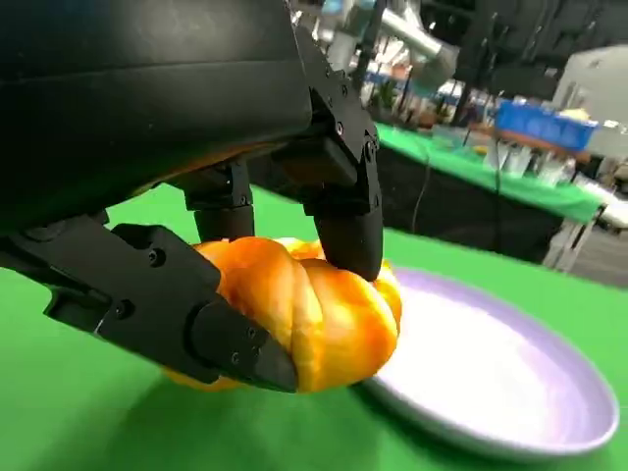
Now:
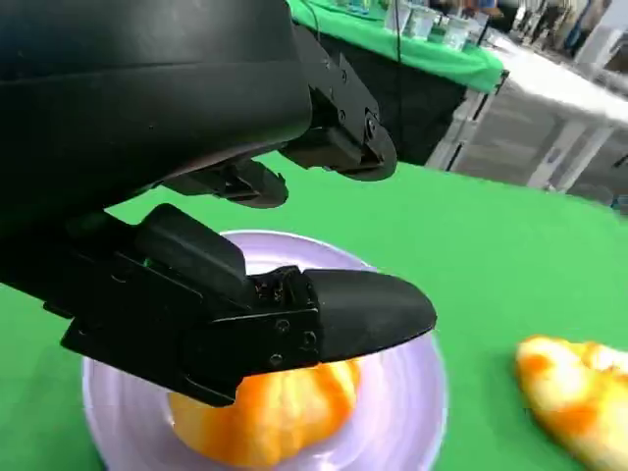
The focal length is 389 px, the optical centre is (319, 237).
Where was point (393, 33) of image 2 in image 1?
[493, 168]
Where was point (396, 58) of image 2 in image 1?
[495, 188]
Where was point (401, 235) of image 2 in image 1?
[530, 307]
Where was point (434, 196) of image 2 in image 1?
[552, 287]
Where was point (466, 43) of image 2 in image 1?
[559, 181]
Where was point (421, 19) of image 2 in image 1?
[518, 158]
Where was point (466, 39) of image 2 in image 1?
[559, 178]
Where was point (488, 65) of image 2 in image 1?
[583, 199]
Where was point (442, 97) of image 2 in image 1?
[539, 225]
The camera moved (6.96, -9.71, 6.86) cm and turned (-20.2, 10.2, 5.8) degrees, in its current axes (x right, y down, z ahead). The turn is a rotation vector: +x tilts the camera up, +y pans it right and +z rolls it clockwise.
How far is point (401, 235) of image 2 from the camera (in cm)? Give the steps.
In image 1: (530, 307)
Lens distortion: small
With the camera's turn undone = (530, 307) rotated by (20.2, -10.2, -5.8) degrees = (447, 151)
Shift in y = 151 - 235 = -84 px
Pixels from centre = 151 - 237 = -86 px
Depth = (focal length * move down - pixels from centre * move ahead) / shift = (389 * (-9.71) - (-86) * 6.86) / (-84) = (-3777.19 - (-589.96)) / (-84) = -3187.23 / (-84) = 37.9 cm
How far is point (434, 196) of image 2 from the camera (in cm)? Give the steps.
In image 1: (552, 287)
Lens distortion: small
With the camera's turn undone = (552, 287) rotated by (20.2, -10.2, -5.8) degrees = (467, 130)
Shift in y = 130 - 196 = -66 px
Pixels from centre = 130 - 237 = -107 px
Depth = (focal length * move down - pixels from centre * move ahead) / shift = (389 * (-9.71) - (-107) * 6.86) / (-66) = (-3777.19 - (-734.02)) / (-66) = -3043.17 / (-66) = 46.1 cm
